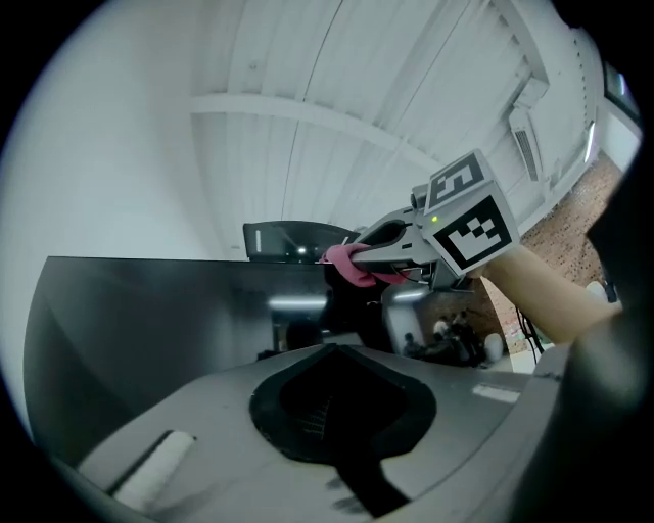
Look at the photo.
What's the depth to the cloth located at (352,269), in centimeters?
19.6 centimeters, roughly.
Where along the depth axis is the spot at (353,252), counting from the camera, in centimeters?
Somewhere near 20.1 centimeters.
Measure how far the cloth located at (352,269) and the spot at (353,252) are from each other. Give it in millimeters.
I get 22 millimeters.
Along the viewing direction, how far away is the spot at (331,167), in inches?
Around 46.7 inches.
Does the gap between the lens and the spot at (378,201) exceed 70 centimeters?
yes
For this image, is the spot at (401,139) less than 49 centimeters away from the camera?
no
